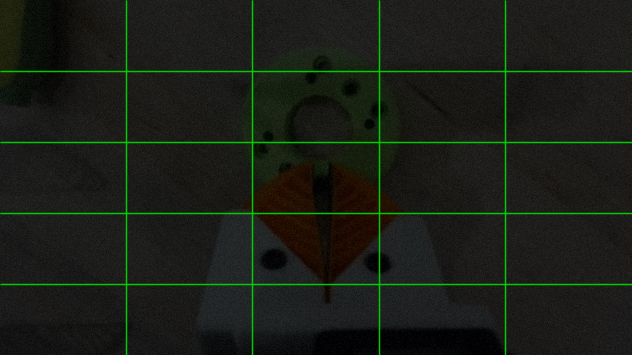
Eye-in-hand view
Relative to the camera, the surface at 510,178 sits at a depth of 8.5 inches.
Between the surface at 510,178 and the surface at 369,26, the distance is 4.9 inches.
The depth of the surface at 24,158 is 9.5 inches.
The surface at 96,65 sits 9.1 inches from the camera.
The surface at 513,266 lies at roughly 8.7 inches from the camera.
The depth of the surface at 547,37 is 8.1 inches.
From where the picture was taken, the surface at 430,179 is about 8.7 inches away.
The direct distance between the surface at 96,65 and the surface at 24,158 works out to 3.2 inches.
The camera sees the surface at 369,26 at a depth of 8.4 inches.
